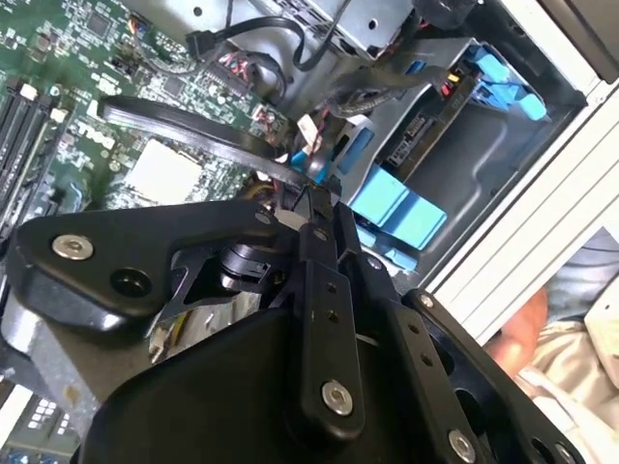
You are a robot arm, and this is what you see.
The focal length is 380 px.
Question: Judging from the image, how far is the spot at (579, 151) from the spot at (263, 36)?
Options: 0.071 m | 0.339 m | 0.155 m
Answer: 0.339 m

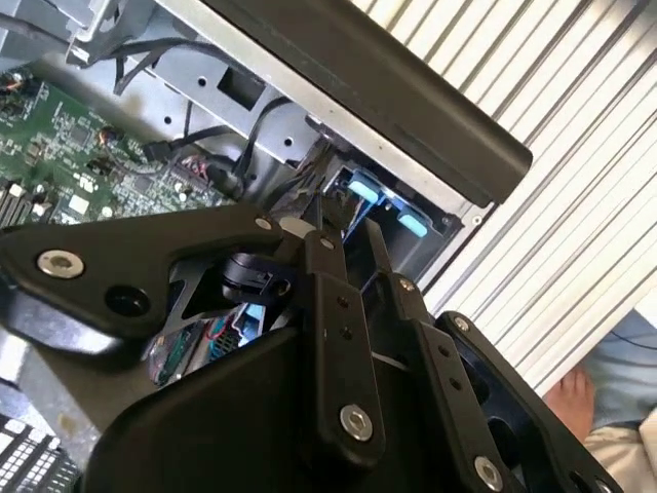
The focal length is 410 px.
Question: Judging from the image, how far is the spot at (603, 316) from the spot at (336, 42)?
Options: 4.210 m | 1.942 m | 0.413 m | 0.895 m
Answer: 0.413 m

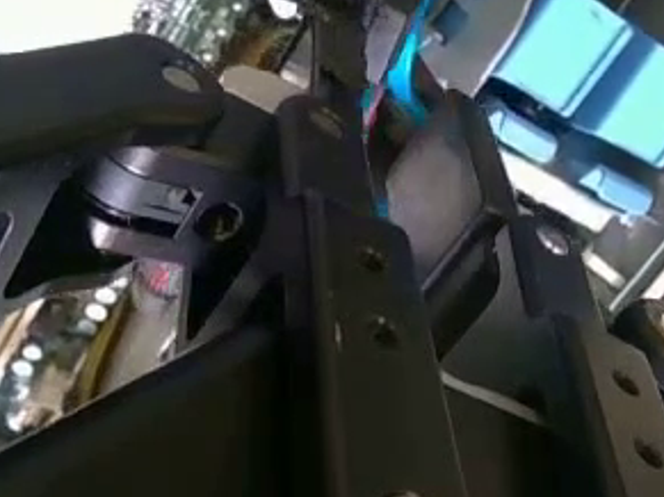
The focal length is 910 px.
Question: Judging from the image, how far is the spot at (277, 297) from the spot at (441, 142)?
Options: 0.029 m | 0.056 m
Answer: 0.056 m

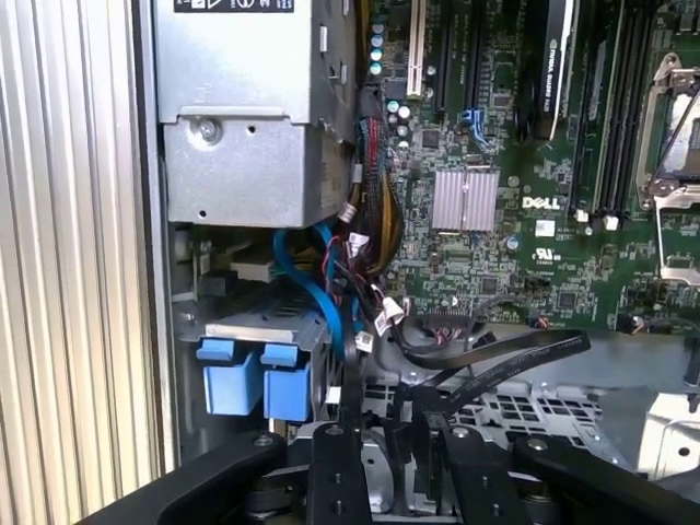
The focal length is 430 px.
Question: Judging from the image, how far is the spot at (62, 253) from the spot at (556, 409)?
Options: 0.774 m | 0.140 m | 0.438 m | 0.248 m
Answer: 0.438 m

